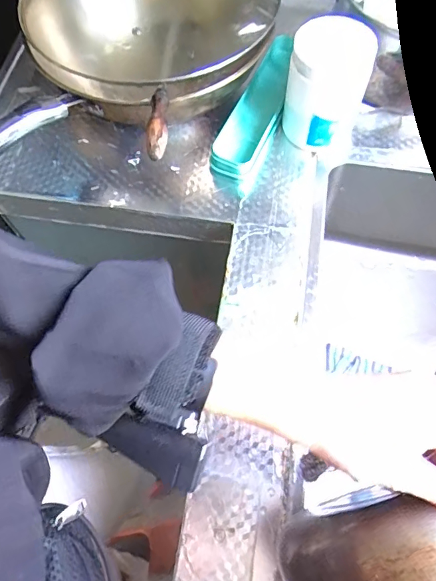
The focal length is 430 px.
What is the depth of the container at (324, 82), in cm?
52.8
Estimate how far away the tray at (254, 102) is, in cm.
57.7
